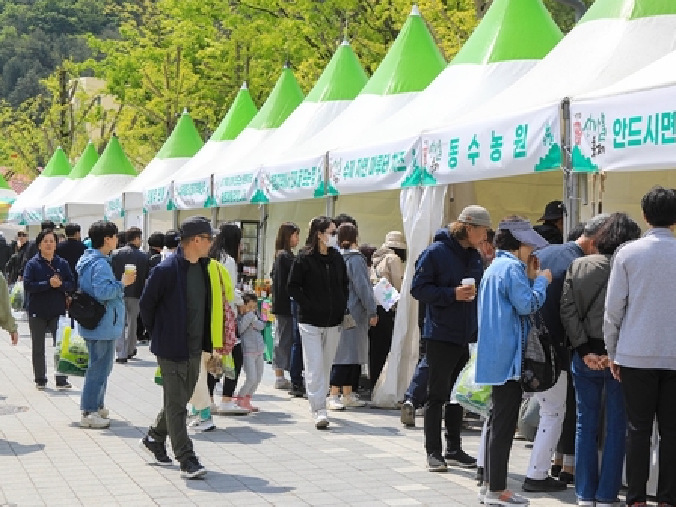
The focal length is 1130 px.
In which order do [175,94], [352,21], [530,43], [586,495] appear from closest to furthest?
[586,495] → [530,43] → [352,21] → [175,94]

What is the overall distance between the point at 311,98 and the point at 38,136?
4076 centimetres

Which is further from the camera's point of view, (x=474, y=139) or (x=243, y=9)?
(x=243, y=9)

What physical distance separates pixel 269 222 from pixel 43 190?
17.4 m

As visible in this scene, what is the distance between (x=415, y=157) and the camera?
36.2 ft

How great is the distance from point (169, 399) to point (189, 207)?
1162 cm

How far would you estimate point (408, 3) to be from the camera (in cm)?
2753

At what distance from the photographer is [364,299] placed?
11.1 m

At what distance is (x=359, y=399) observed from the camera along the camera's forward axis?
12119 millimetres

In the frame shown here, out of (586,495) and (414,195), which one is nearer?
(586,495)

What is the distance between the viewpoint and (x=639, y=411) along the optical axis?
21.6ft

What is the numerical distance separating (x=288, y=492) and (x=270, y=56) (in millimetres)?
25728

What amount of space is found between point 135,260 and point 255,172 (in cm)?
241

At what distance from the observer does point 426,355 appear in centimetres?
825

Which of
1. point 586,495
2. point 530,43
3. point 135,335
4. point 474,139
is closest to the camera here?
point 586,495

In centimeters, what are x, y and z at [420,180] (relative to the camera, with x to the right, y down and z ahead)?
(79, -71, 1093)

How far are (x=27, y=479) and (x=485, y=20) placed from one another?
7525mm

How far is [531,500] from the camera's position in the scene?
735cm

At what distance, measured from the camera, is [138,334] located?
709 inches

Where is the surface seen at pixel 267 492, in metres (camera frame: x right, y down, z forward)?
(-0.46, 1.58, 7.54)

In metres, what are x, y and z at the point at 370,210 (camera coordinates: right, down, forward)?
(0.45, -0.60, 15.70)

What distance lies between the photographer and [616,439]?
22.5ft

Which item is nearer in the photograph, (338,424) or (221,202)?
(338,424)
